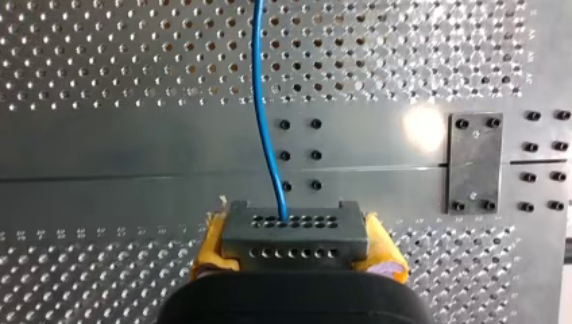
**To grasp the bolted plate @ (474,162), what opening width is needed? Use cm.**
5.0 cm

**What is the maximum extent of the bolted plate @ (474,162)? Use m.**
0.099 m

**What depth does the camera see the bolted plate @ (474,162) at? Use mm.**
399 mm

